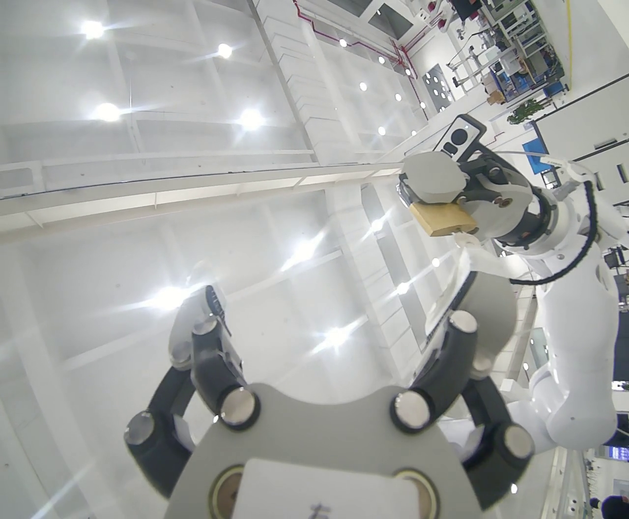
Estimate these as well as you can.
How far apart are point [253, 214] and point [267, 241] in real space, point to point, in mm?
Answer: 439 mm
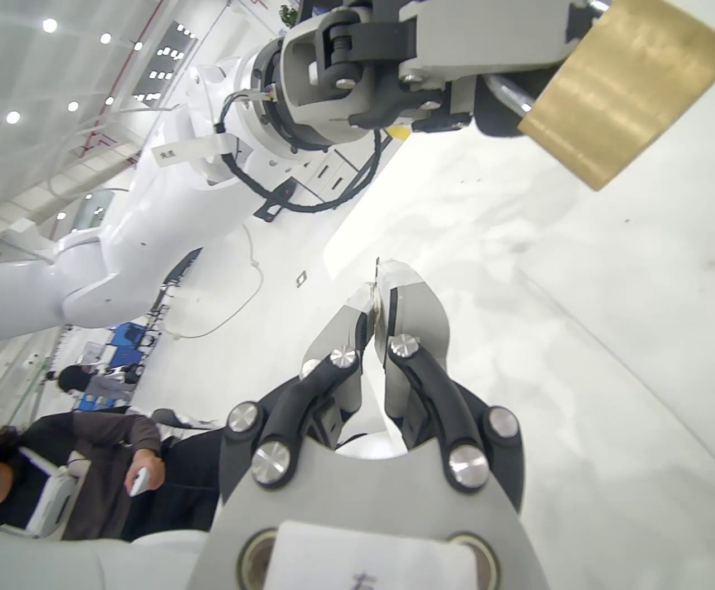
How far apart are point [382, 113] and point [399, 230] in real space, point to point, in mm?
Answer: 280 mm
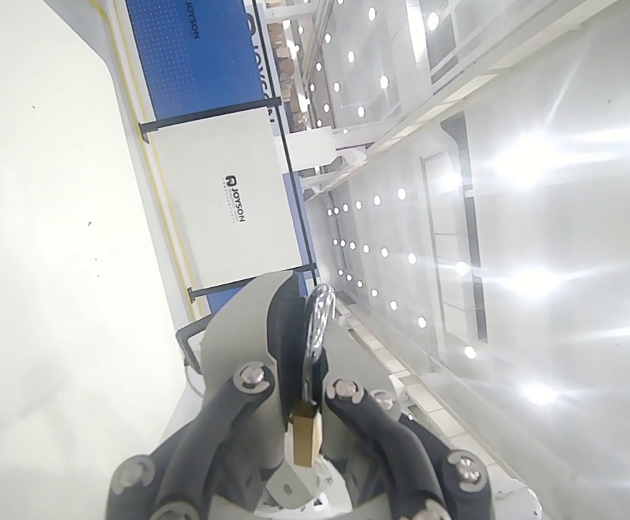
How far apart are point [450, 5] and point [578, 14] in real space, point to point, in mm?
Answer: 1626 mm
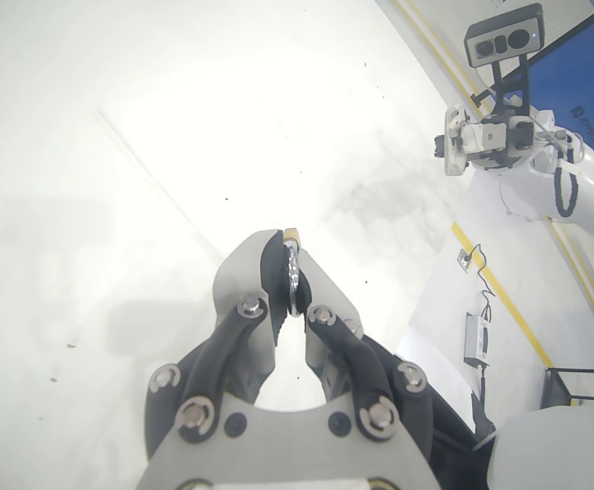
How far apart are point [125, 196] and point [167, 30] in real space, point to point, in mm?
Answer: 201 mm
